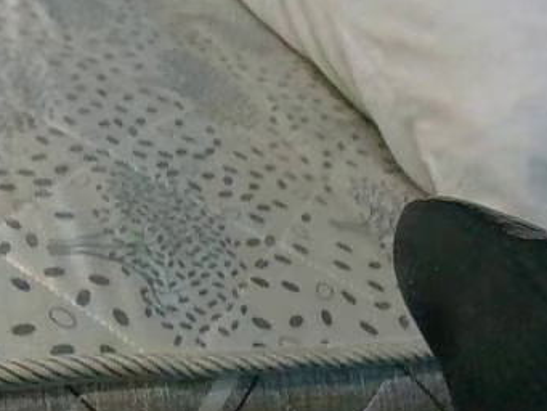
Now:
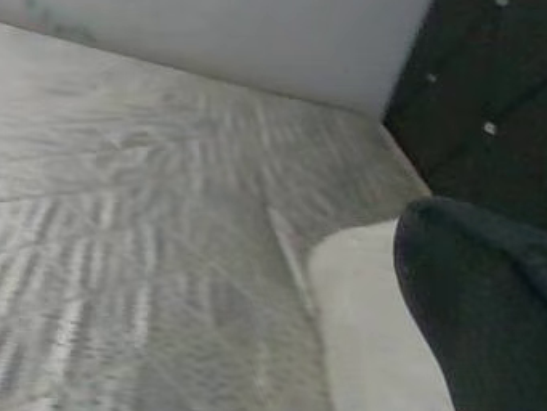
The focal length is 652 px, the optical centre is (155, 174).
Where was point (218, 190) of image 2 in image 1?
out of view
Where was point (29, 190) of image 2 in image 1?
out of view
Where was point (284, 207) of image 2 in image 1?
out of view
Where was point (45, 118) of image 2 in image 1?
out of view
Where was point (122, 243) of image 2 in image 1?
out of view
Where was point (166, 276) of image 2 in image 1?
out of view
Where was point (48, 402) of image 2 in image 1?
out of view
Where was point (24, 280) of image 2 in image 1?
out of view
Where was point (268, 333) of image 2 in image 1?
out of view
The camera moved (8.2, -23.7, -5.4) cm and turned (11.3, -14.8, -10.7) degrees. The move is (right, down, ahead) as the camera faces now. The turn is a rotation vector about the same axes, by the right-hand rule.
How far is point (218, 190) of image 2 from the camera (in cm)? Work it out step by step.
Match in image 1: out of view, so can't triangulate
Depth by eye ≈ 97.6 cm
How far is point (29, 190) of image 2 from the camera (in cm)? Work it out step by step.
Match in image 1: out of view, so can't triangulate
Depth by eye ≈ 83.9 cm
